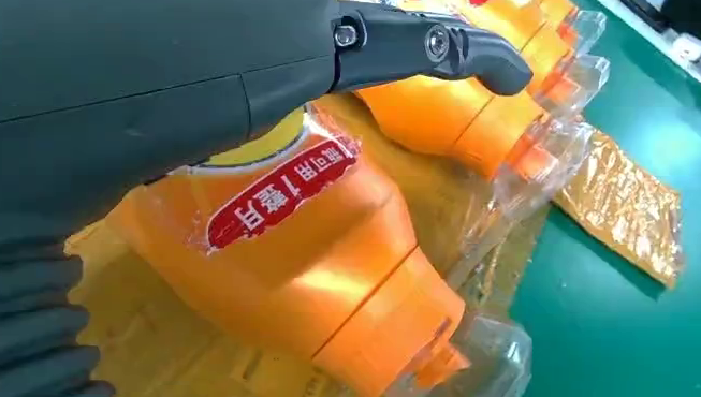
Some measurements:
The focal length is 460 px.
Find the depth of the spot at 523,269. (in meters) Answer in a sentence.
The spot at 523,269 lies at roughly 0.21 meters from the camera.
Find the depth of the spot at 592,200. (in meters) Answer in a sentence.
The spot at 592,200 lies at roughly 0.24 meters from the camera.
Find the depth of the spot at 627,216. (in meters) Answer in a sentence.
The spot at 627,216 lies at roughly 0.25 meters from the camera.
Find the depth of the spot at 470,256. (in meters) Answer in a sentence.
The spot at 470,256 lies at roughly 0.20 meters from the camera.
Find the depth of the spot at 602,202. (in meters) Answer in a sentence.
The spot at 602,202 lies at roughly 0.25 meters from the camera.
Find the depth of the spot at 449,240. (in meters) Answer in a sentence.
The spot at 449,240 lies at roughly 0.20 meters from the camera.
